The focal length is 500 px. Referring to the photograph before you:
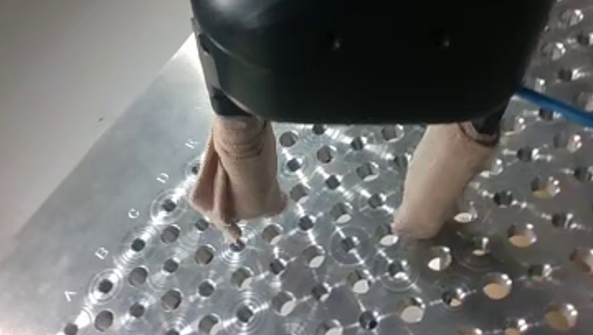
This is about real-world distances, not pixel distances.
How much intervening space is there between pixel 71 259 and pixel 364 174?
0.424 ft

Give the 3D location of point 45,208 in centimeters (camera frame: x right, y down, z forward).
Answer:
(-11.7, 1.9, 23.9)

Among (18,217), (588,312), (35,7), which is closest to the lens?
(588,312)

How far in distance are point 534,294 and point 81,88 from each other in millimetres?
1414

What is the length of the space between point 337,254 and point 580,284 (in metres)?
0.08

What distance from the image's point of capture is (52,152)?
4.232 ft

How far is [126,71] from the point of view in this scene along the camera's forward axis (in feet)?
4.46

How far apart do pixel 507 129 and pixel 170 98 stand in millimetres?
158

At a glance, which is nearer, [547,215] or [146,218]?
[547,215]

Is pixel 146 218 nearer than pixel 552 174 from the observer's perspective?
No

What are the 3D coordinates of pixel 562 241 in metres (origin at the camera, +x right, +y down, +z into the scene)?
(0.087, 0.024, 0.161)

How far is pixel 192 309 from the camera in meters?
0.19

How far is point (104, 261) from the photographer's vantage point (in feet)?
0.70

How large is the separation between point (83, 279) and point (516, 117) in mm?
185

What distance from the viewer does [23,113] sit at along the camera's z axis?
1.40m

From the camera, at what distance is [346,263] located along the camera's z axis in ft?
0.59

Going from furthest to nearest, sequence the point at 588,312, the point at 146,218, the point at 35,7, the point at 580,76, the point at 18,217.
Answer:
the point at 35,7 > the point at 18,217 > the point at 146,218 > the point at 580,76 > the point at 588,312

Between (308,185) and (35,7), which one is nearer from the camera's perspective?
(308,185)

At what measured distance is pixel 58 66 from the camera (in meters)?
1.46

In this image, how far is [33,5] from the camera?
1683 millimetres

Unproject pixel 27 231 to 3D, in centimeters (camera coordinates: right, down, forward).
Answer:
(-12.3, 2.9, 23.5)

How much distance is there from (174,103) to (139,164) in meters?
0.04

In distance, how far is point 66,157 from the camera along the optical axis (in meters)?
1.27
